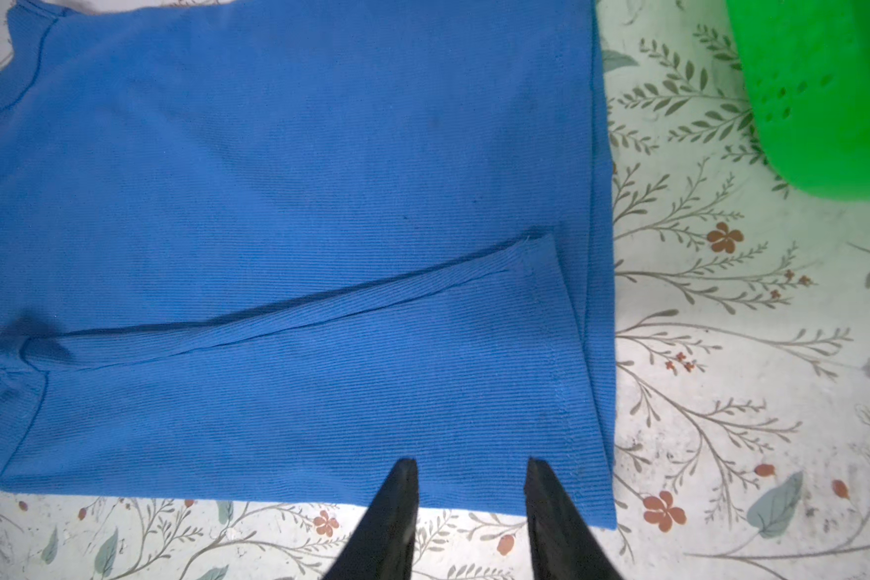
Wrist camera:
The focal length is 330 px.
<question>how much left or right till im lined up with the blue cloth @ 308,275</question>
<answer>88 millimeters to the left, roughly.</answer>
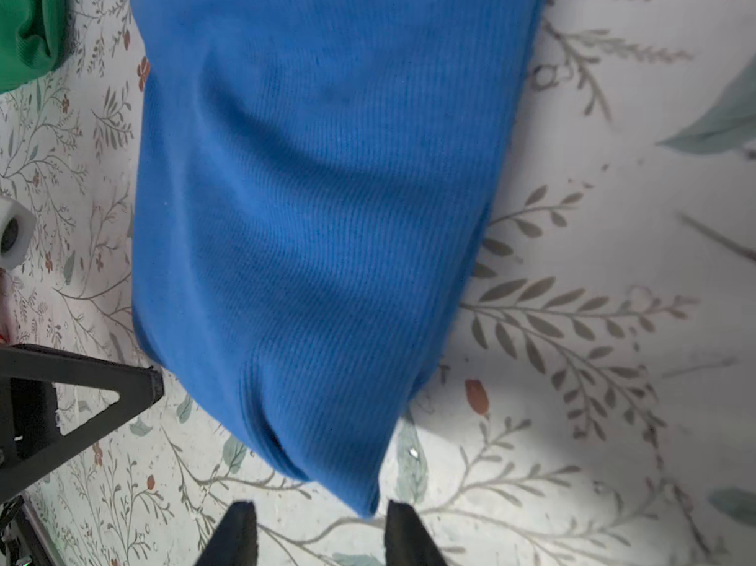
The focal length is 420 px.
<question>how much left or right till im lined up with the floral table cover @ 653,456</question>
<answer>76 millimeters to the right, roughly.</answer>
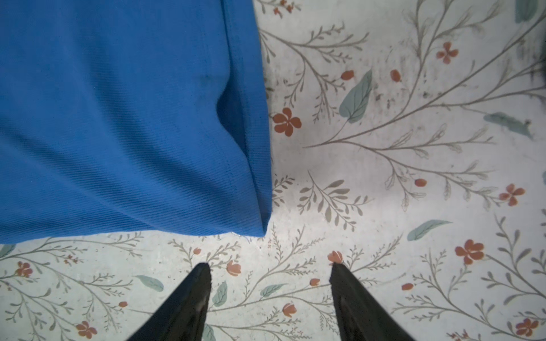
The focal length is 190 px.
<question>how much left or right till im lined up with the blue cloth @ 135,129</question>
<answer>92 millimeters to the left, roughly.</answer>
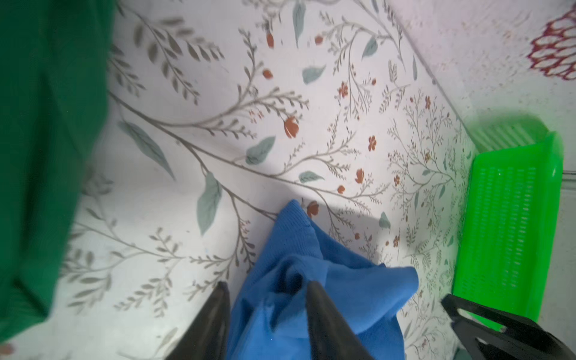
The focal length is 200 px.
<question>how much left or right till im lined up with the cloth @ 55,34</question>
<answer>83 millimeters to the left, roughly.</answer>
